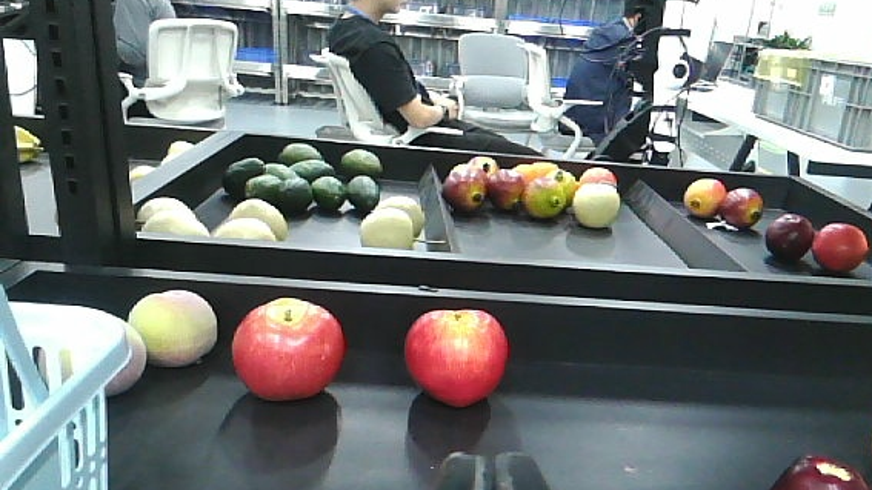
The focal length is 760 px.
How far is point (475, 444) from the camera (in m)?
0.679
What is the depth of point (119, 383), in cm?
67.6
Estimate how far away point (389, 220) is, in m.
1.056
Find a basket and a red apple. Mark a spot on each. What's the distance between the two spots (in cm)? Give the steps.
Basket: pixel (53, 410), depth ≈ 38.3 cm
Red apple: pixel (288, 344), depth ≈ 67.8 cm
Gap across the image ≈ 4.6 cm
Depth gap = 67.8 − 38.3 = 29.5 cm
Total distance = √(gap across the image² + depth gap²) = √(4.6² + 29.5²) = 29.9 cm
